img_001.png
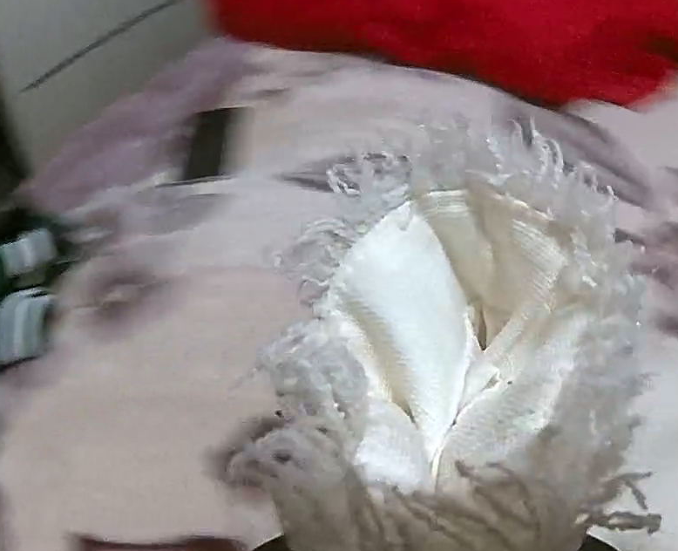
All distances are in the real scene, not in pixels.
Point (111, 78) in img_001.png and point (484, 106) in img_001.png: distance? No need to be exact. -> 108 centimeters
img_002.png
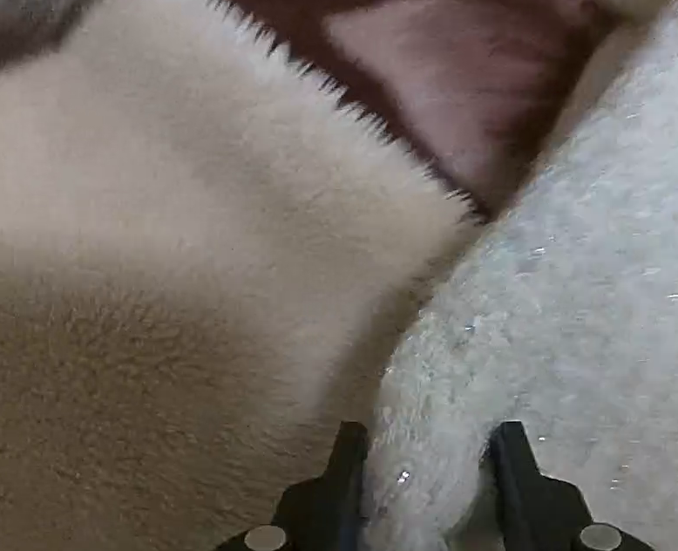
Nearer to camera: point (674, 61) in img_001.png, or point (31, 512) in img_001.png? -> point (31, 512) in img_001.png
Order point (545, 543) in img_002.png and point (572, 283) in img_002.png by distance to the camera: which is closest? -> point (545, 543) in img_002.png
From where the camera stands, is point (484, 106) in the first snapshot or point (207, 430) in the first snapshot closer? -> point (207, 430) in the first snapshot
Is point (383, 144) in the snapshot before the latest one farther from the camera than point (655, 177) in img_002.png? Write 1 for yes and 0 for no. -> 1
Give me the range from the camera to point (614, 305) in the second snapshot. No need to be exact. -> 13 centimeters
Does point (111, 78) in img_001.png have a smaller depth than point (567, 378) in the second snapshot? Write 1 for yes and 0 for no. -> 0
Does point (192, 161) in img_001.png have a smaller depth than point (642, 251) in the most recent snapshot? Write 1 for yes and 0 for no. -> 0
